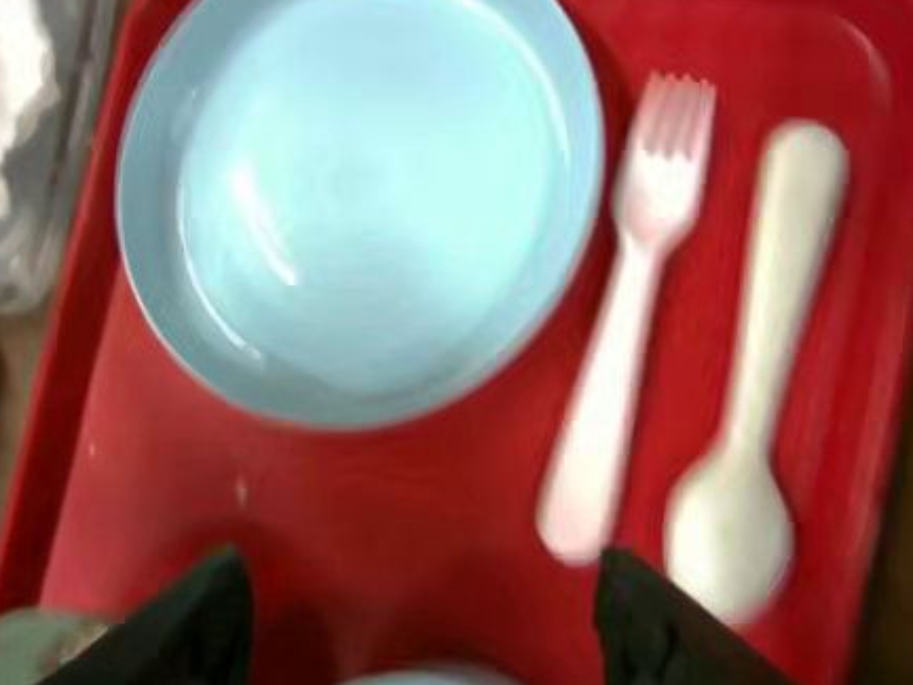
At which pixel can you see a white fork, and how far away, in centimetres? Answer: 620,371, 22.2 centimeters
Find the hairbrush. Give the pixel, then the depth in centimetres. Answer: not found
